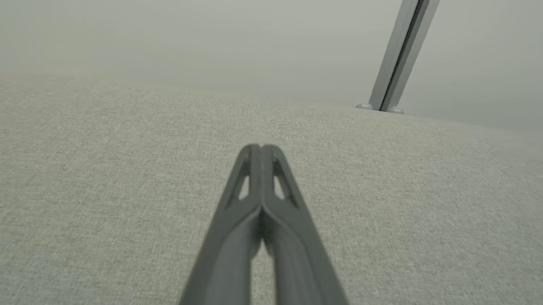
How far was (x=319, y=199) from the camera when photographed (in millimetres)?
264

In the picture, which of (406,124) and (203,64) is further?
(203,64)

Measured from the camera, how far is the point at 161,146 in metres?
0.298

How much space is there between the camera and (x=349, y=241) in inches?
9.23

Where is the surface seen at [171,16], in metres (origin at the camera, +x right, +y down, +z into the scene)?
(-0.190, -0.260, 0.638)

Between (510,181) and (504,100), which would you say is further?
(504,100)

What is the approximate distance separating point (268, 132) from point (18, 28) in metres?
0.636

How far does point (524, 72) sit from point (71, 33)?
918mm

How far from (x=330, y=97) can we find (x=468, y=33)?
0.290 meters

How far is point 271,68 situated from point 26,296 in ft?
1.916

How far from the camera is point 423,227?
0.834 ft

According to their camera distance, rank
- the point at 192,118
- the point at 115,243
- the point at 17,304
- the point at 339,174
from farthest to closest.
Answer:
the point at 192,118, the point at 339,174, the point at 115,243, the point at 17,304

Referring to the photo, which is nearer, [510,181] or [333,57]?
[510,181]

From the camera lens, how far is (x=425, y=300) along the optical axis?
20.8 centimetres

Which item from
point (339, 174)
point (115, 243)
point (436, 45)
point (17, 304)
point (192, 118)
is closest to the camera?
point (17, 304)

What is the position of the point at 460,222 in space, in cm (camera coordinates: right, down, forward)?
(14.6, 5.4, 26.5)

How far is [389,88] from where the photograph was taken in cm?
72.0

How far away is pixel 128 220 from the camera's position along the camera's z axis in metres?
0.228

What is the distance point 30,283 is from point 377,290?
0.196 metres

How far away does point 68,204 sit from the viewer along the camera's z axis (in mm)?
233

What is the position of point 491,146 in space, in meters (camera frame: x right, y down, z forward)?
(0.250, -0.006, 0.385)

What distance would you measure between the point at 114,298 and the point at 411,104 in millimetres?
695

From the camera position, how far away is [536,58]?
662 millimetres
